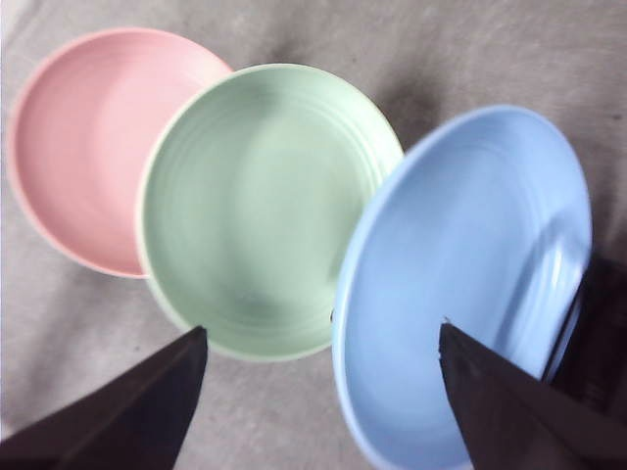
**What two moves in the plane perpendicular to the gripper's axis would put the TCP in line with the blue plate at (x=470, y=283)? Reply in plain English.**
To line the gripper up with the blue plate at (x=470, y=283) in its own frame, it should move 3.5 in to the right and 2.0 in down.

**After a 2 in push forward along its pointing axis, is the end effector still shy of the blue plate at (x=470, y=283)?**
Yep

